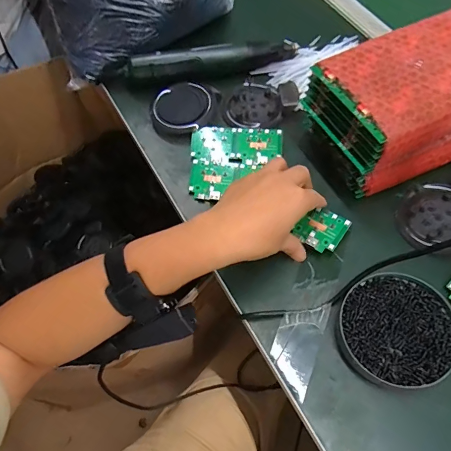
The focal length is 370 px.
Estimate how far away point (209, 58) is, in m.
0.51
